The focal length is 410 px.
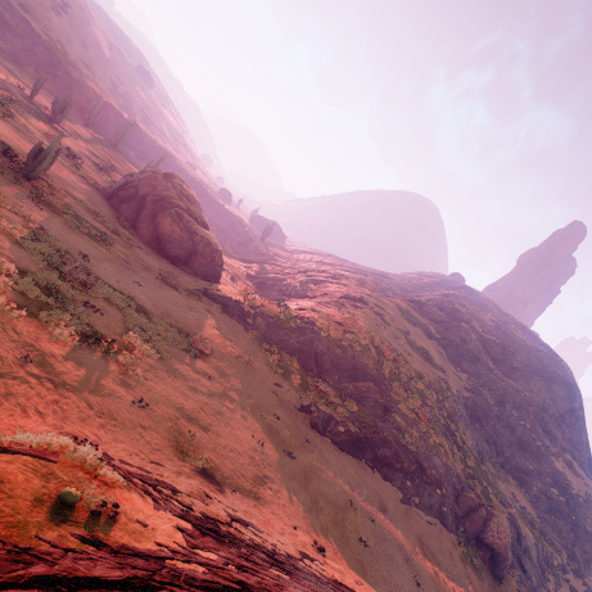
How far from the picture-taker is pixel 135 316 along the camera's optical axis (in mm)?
18461

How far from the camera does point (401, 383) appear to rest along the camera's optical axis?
3385cm

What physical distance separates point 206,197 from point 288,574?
239 feet

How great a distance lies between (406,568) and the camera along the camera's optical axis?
18255 millimetres

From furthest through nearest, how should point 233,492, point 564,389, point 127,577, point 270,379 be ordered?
point 564,389 > point 270,379 > point 233,492 > point 127,577

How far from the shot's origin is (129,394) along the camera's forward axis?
43.4 feet

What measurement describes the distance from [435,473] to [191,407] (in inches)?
806

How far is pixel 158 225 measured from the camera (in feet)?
101

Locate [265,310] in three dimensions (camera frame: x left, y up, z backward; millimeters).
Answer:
(2263, -1155, -30239)

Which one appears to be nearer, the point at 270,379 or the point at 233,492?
the point at 233,492

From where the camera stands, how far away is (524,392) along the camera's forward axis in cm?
5373

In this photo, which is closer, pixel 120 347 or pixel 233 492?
pixel 233 492

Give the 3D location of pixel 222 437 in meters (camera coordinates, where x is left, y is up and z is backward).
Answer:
(2.85, -5.54, -15.54)

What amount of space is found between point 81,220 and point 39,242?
7.16 m

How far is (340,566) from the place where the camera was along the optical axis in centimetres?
1375

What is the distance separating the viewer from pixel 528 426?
4879 cm

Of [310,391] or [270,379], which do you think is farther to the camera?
[310,391]

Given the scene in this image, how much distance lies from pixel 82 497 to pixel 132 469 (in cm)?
434

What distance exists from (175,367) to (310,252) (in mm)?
65014

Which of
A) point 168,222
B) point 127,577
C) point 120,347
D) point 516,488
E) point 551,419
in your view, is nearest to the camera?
point 127,577

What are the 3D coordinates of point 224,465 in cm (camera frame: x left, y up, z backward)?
(252, -598, -1392)

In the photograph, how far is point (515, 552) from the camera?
30209 mm

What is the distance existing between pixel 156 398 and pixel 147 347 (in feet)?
10.4
